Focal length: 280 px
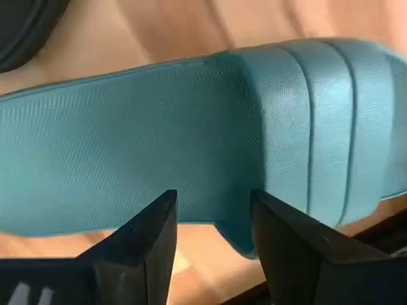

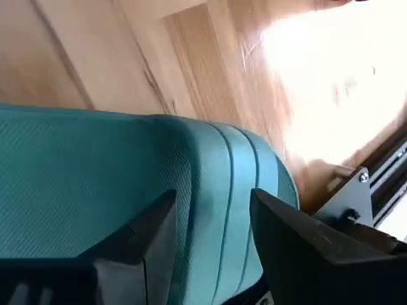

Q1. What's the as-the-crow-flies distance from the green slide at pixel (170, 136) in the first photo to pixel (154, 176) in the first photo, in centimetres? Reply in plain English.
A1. Roughly 2.4cm in a straight line.

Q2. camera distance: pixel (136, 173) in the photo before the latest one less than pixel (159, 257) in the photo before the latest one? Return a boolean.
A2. false

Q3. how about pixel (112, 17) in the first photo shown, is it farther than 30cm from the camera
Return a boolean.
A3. false

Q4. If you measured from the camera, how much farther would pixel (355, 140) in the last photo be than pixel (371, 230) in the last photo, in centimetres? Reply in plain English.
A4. 6.5cm, approximately.

